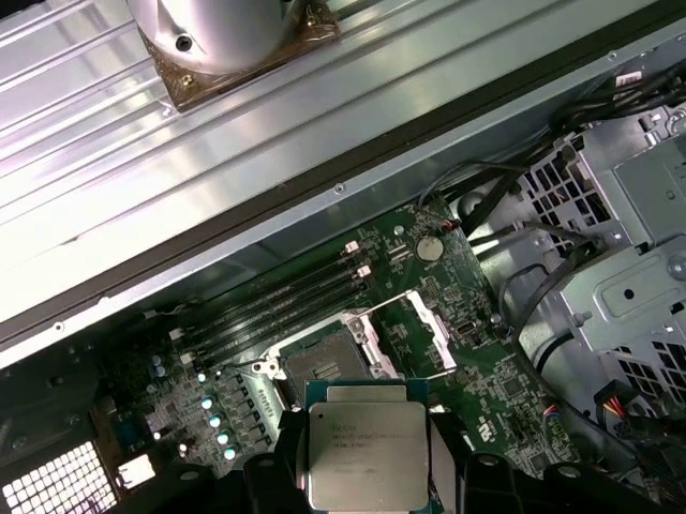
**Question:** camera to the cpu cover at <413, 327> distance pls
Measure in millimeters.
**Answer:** About 327 mm.

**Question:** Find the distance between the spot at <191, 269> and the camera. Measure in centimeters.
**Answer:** Looks like 18.5 cm.

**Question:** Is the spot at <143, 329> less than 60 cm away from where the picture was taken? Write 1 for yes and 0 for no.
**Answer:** 1

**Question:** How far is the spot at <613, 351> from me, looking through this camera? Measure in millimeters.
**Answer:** 324 mm from the camera.

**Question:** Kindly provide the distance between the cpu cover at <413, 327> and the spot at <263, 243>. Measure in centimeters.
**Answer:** About 14.1 cm apart.

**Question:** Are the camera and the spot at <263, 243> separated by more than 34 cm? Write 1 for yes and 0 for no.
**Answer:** 0

